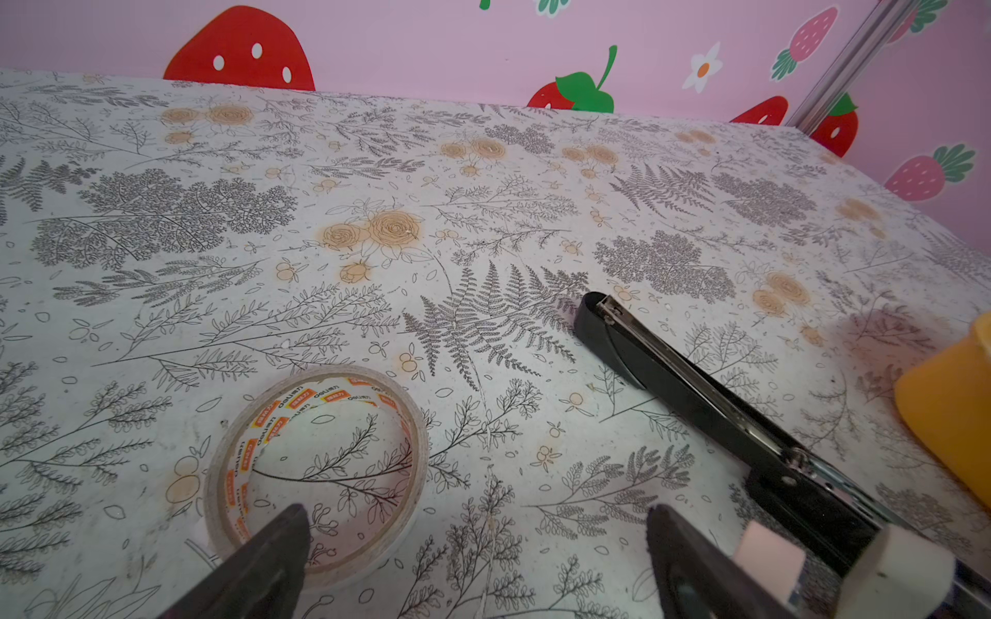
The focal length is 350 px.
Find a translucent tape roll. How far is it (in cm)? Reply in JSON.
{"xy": [321, 378], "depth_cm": 17.6}
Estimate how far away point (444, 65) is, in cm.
45.1
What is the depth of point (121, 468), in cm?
16.0
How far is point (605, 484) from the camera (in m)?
0.192
